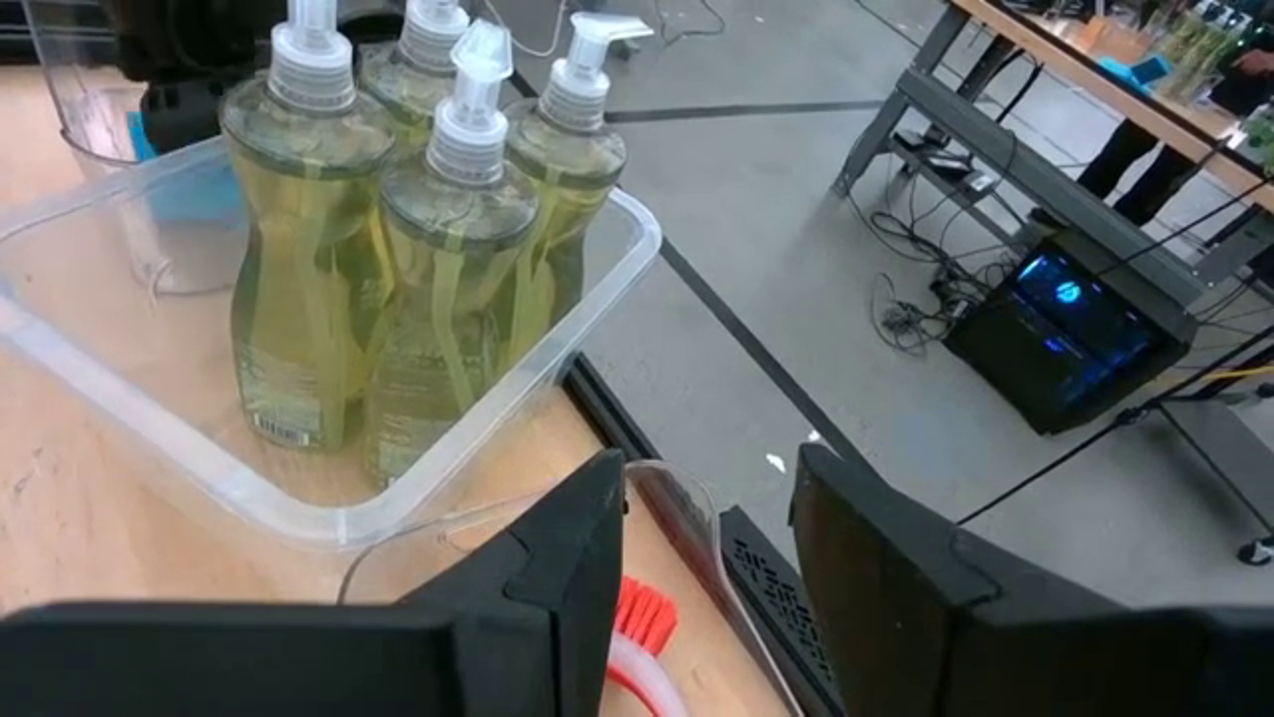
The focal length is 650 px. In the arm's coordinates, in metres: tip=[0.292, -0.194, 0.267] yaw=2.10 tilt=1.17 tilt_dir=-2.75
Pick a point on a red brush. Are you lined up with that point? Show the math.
Red brush: pixel (643, 610)
Spot straight below the gripper: below the image
Offset right in the image: about 0.063 m
Offset up in the image: about 0.079 m
Image right, in the arm's axes = (cos(yaw), sin(yaw)) = (cos(2.10), sin(2.10)) = (-0.505, 0.863)
Image up, in the arm's axes = (-sin(yaw), cos(yaw)) = (-0.863, -0.505)
Move = offset right * image right + offset up * image up = 0.063 * (-0.505, 0.863) + 0.079 * (-0.863, -0.505) = (-0.100, 0.014) m
Target = tip + move = (0.292, -0.194) + (-0.100, 0.014) = (0.192, -0.180) m
Length of the move = sqrt((-0.100)^2 + 0.014^2) = 0.101 m
Lined up (within 0.02 m)? 0.101 >= 0.02, so no
